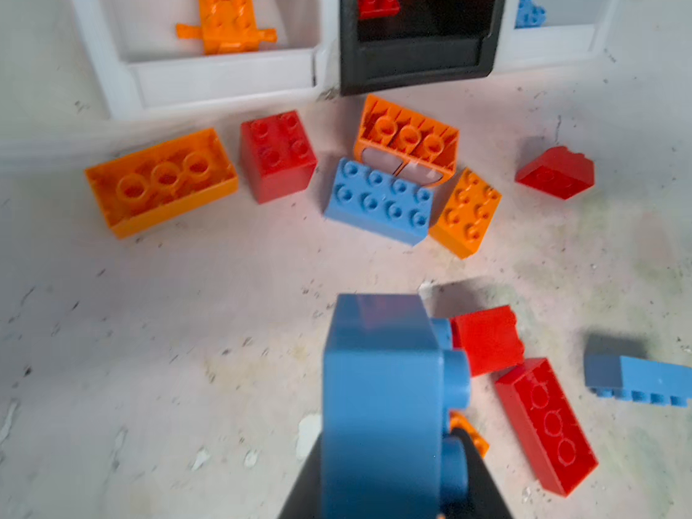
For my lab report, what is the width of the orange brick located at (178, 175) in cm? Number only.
3.6

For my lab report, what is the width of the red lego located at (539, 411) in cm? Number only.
3.6

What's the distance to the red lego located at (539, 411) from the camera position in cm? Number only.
24.7

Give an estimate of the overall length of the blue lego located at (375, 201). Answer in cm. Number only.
6.3

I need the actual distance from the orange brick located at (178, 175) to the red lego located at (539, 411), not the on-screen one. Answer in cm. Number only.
24.0

